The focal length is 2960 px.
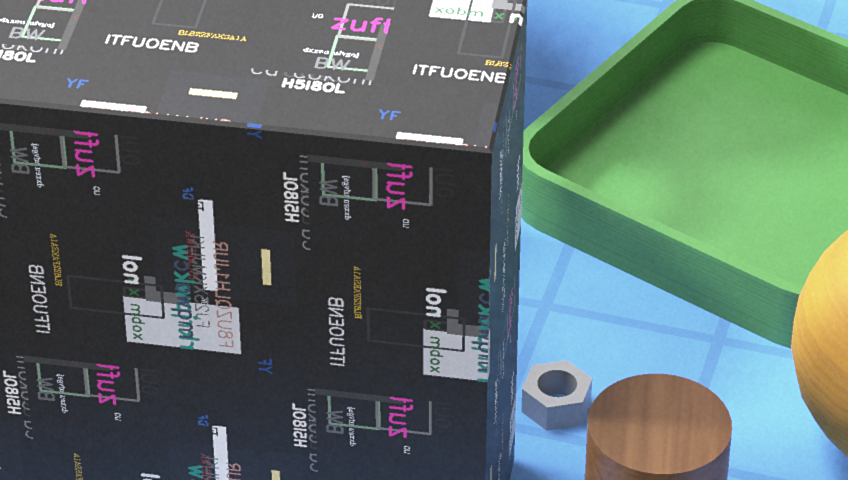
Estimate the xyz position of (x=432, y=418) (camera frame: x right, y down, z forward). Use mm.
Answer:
(2, 40, 666)

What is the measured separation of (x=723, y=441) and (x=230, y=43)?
0.139 metres

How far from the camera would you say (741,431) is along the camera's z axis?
2.478ft

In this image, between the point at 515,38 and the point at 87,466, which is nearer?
the point at 515,38

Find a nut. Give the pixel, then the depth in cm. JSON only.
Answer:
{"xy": [556, 383], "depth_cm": 76.3}

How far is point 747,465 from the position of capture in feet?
2.448

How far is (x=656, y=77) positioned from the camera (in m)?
0.863

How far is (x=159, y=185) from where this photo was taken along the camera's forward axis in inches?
24.96

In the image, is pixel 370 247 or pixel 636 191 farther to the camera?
pixel 636 191

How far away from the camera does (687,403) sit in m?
0.664

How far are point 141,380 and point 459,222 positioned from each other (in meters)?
0.092

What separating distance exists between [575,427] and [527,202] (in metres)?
0.081

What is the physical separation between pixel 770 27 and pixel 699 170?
5.7 centimetres

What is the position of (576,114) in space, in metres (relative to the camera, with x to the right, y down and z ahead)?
(0.043, -0.035, 0.833)

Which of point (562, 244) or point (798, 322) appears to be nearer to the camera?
point (798, 322)

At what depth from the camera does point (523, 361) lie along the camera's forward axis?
0.775m

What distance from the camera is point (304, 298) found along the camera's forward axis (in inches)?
25.53

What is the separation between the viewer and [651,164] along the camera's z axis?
83.2cm
